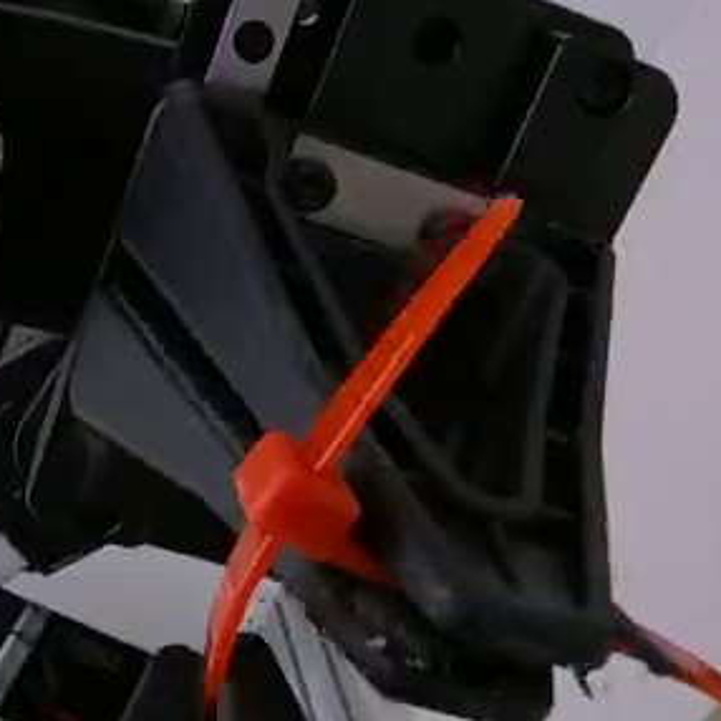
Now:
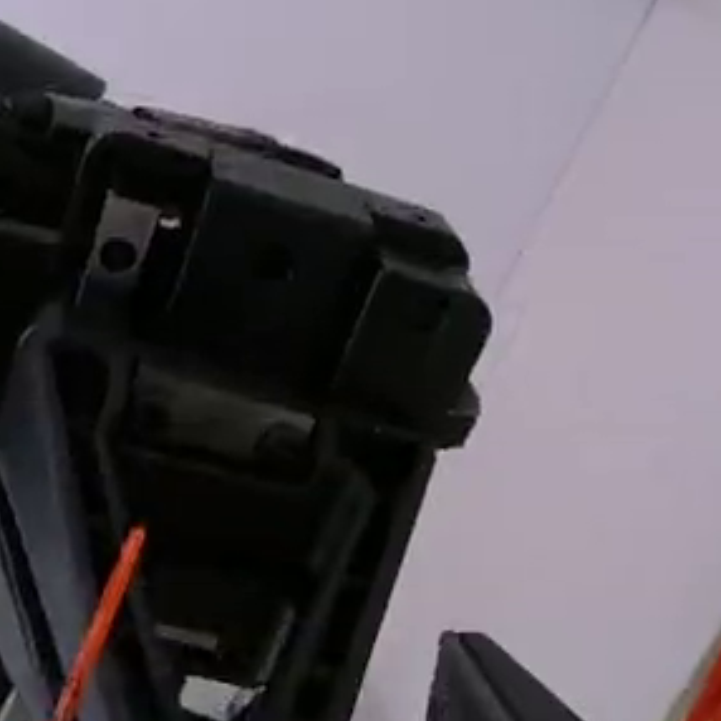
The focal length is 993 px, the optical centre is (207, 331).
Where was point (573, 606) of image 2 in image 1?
hidden
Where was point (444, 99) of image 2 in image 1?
hidden
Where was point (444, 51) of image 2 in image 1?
out of view
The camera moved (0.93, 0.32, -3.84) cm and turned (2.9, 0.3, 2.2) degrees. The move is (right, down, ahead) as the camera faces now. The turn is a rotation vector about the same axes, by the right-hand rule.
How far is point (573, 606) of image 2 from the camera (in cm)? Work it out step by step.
Same point in image 1: hidden, so can't triangulate
Depth by eye ≈ 60.7 cm
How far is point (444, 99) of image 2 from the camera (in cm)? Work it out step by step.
Same point in image 1: hidden, so can't triangulate
Depth by eye ≈ 83.6 cm
